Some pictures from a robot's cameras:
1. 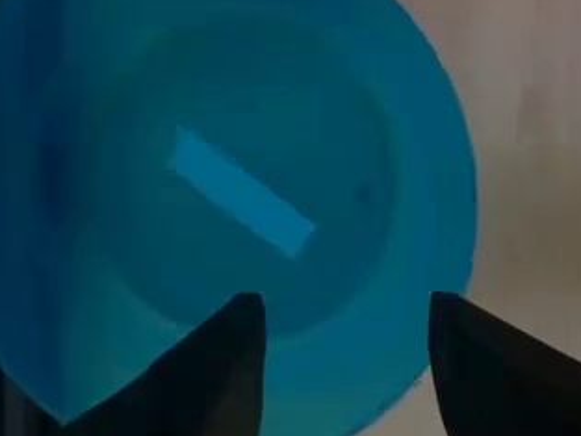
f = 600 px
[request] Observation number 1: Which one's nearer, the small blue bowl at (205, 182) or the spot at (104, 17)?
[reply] spot at (104, 17)
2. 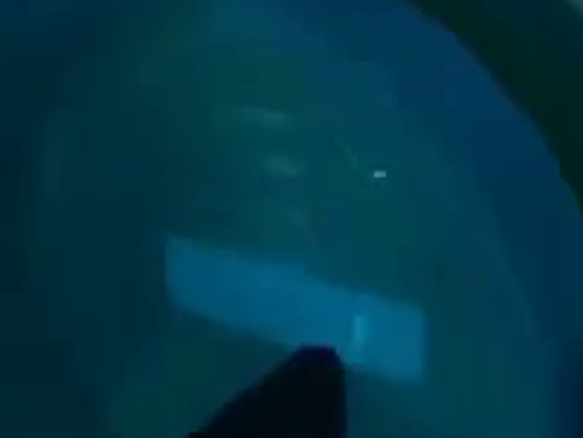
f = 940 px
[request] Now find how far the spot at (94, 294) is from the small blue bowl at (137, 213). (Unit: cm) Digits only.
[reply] 1.5
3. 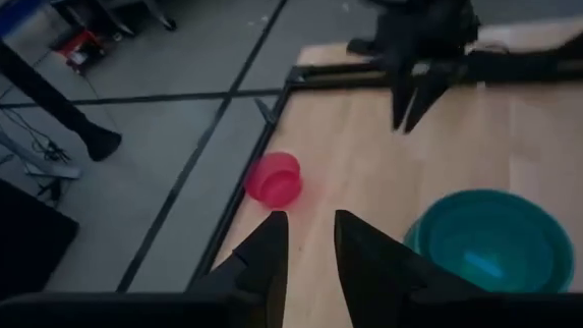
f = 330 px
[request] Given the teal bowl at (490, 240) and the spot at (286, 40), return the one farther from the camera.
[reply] spot at (286, 40)
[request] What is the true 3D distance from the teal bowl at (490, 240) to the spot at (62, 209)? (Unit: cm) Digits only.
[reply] 252.8
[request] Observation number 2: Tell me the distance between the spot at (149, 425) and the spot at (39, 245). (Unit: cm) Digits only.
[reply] 3.4
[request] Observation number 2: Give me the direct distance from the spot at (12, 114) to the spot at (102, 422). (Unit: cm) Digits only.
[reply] 5.1
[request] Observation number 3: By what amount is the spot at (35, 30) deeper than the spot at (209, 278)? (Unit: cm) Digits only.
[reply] 438.7
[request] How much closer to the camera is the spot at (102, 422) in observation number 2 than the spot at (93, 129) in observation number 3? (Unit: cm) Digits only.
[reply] 216.6
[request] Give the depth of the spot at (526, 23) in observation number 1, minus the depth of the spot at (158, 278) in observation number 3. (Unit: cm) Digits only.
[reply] -142.6
